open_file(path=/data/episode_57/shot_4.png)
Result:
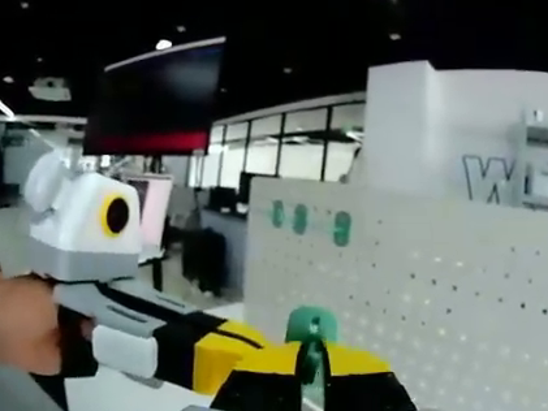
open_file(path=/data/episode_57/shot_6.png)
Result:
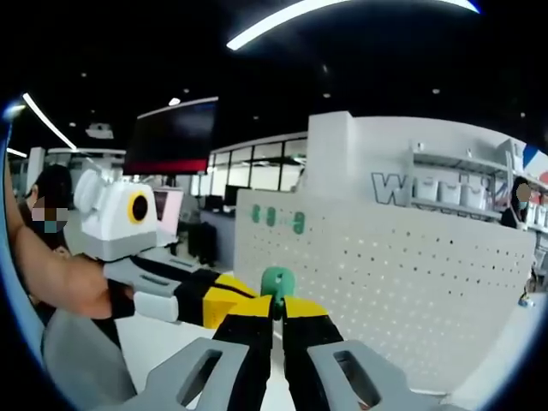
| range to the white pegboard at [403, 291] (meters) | 0.22 |
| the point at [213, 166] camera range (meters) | 5.29 |
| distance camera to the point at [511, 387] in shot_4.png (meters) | 0.15 |
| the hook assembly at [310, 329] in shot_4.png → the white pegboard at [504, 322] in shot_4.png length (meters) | 0.22 |
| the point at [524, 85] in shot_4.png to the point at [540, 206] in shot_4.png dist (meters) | 1.22 |
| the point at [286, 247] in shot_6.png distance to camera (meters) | 0.38 |
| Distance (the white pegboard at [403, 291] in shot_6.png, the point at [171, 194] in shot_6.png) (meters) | 0.95 |
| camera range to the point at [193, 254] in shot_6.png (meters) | 2.64 |
